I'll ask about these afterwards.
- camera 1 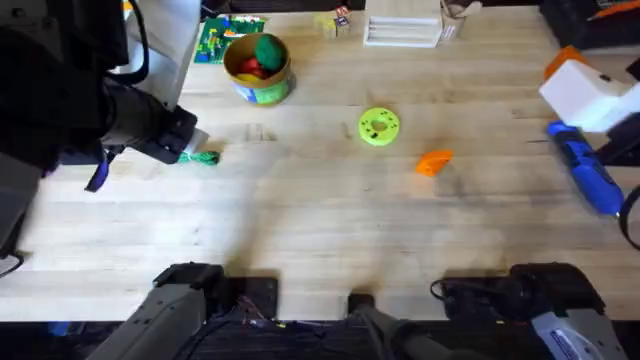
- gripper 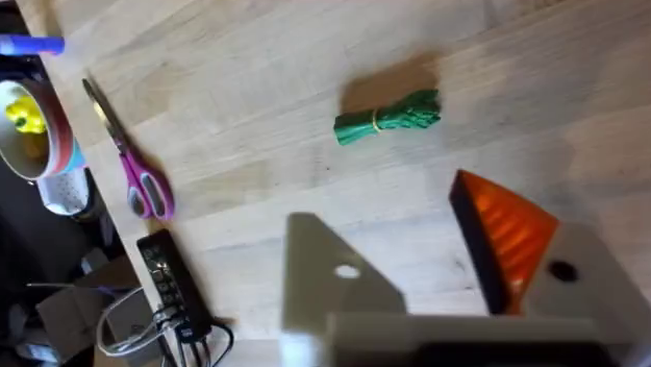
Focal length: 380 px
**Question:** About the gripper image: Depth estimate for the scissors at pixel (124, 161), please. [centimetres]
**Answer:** 50.1cm

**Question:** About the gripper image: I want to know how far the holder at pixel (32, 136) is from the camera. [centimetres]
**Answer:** 61.3cm

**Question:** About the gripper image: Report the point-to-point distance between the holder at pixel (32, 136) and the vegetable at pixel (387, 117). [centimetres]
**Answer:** 60.0cm

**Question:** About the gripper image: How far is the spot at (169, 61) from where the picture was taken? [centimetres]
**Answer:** 45.8cm

